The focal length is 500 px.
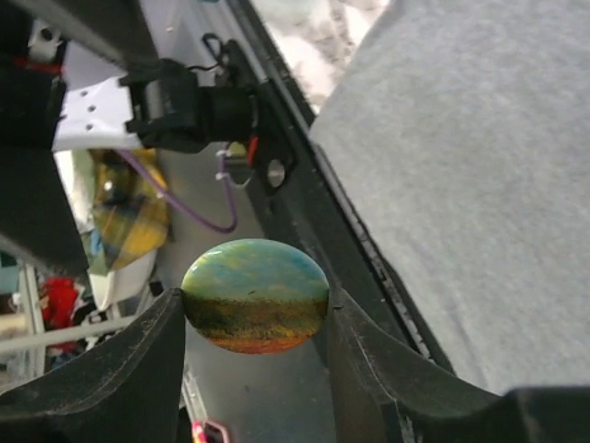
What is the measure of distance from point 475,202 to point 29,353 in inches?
92.76

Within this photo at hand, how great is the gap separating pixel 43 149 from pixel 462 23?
0.912 ft

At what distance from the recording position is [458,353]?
376mm

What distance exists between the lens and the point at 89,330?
2.05m

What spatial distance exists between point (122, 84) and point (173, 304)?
0.42 meters

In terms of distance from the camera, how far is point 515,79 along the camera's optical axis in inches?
12.48

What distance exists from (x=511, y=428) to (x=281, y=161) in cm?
51.3

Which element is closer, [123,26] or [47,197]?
[123,26]

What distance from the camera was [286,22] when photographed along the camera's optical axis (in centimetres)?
52.0

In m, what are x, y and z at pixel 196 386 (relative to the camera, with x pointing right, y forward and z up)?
(-0.171, 0.848, -0.285)

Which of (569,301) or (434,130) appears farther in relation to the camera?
(434,130)

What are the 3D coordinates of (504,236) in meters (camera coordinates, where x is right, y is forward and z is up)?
(0.139, 0.335, -0.010)

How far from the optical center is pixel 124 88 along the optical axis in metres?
0.48

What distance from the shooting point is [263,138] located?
1.872 ft

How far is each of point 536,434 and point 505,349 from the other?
0.34 metres

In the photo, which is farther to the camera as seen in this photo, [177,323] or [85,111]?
[85,111]

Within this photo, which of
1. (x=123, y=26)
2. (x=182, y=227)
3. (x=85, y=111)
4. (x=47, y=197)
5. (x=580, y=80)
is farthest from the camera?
(x=182, y=227)

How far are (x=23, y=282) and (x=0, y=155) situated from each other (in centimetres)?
224.0

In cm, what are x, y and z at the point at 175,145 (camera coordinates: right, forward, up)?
(-12.6, 52.4, 8.0)

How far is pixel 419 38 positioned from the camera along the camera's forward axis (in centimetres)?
37.8

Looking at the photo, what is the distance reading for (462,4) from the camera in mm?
344

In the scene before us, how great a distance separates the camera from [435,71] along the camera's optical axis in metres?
0.37

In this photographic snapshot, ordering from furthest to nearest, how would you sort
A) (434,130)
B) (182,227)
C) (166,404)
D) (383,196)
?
(182,227) > (383,196) > (434,130) > (166,404)
